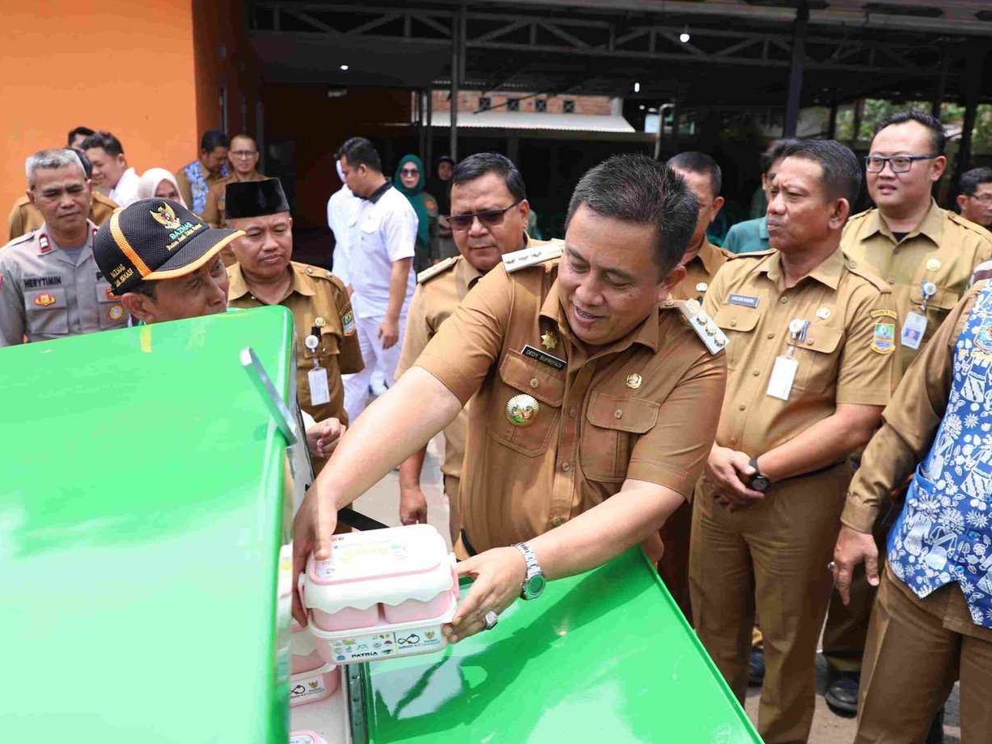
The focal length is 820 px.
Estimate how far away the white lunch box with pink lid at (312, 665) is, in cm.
110.3
